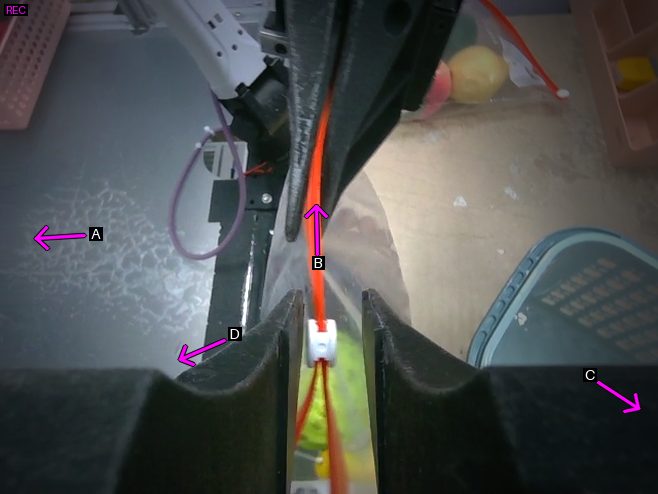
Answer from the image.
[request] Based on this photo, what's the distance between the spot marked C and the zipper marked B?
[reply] Approx. 0.118 metres.
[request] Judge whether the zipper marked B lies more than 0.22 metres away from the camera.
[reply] No.
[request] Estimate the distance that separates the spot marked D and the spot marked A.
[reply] Approx. 0.288 metres.
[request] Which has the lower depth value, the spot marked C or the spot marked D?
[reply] The spot marked C.
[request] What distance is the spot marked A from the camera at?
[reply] Approx. 0.566 metres.
